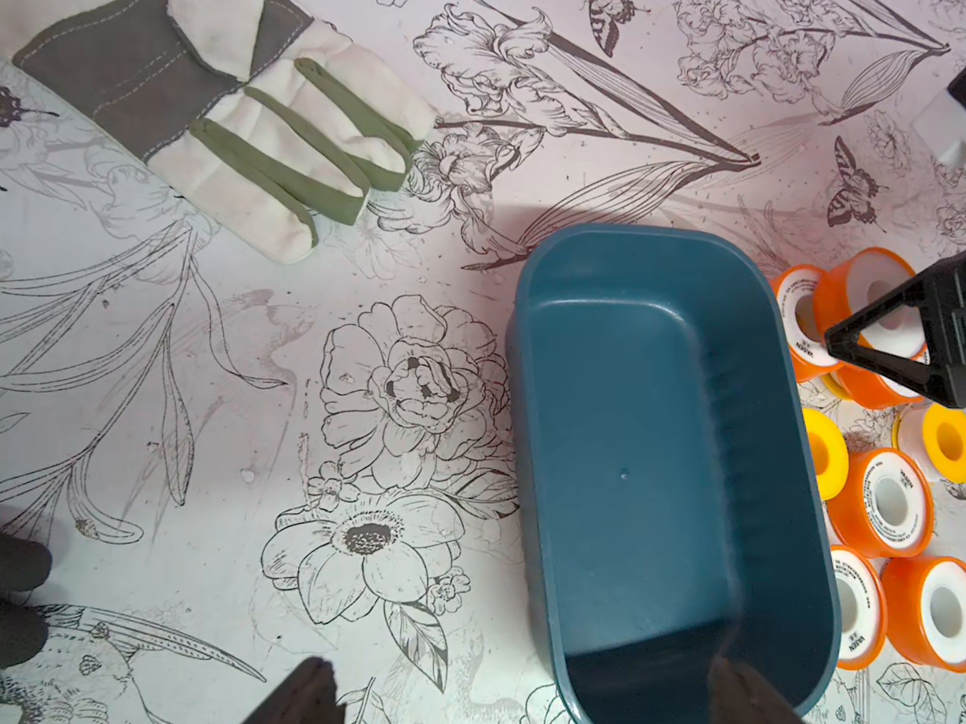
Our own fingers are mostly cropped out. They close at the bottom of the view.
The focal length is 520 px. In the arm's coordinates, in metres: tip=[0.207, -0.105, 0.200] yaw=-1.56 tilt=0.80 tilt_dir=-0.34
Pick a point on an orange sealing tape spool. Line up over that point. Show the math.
Orange sealing tape spool: pixel (935, 592)
Going straight down, the gripper lands at: (408, 600)
Offset right in the image: about 0.366 m
Offset up in the image: about -0.006 m
Image right, in the arm's axes = (cos(yaw), sin(yaw)) = (cos(-1.56), sin(-1.56)) = (0.011, -1.000)
Image up, in the arm's axes = (-sin(yaw), cos(yaw)) = (1.000, 0.011)
Move = offset right * image right + offset up * image up = 0.366 * (0.011, -1.000) + (-0.006) * (1.000, 0.011) = (-0.002, -0.366) m
Goal = tip + move = (0.207, -0.105) + (-0.002, -0.366) = (0.205, -0.471) m
Distance to move = sqrt((-0.002)^2 + (-0.366)^2) = 0.366 m
Already lined up (within 0.02 m)? 0.366 >= 0.02, so no
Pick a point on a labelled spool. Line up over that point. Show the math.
Labelled spool: pixel (935, 435)
Going straight down, the gripper lands at: (408, 600)
Offset right in the image: about 0.380 m
Offset up in the image: about 0.099 m
Image right, in the arm's axes = (cos(yaw), sin(yaw)) = (cos(-1.56), sin(-1.56)) = (0.011, -1.000)
Image up, in the arm's axes = (-sin(yaw), cos(yaw)) = (1.000, 0.011)
Move = offset right * image right + offset up * image up = 0.380 * (0.011, -1.000) + 0.099 * (1.000, 0.011) = (0.103, -0.379) m
Goal = tip + move = (0.207, -0.105) + (0.103, -0.379) = (0.310, -0.484) m
Distance to move = sqrt(0.103^2 + (-0.379)^2) = 0.393 m
Already lined up (within 0.02 m)? 0.393 >= 0.02, so no
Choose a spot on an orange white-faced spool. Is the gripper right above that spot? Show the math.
Orange white-faced spool: pixel (858, 586)
Going straight down, the gripper lands at: (408, 600)
Offset right in the image: about 0.286 m
Offset up in the image: about 0.000 m
Image right, in the arm's axes = (cos(yaw), sin(yaw)) = (cos(-1.56), sin(-1.56)) = (0.011, -1.000)
Image up, in the arm's axes = (-sin(yaw), cos(yaw)) = (1.000, 0.011)
Move = offset right * image right + offset up * image up = 0.286 * (0.011, -1.000) + 0.000 * (1.000, 0.011) = (0.003, -0.286) m
Goal = tip + move = (0.207, -0.105) + (0.003, -0.286) = (0.210, -0.391) m
Distance to move = sqrt(0.003^2 + (-0.286)^2) = 0.286 m
Lined up (within 0.02 m)? 0.286 >= 0.02, so no
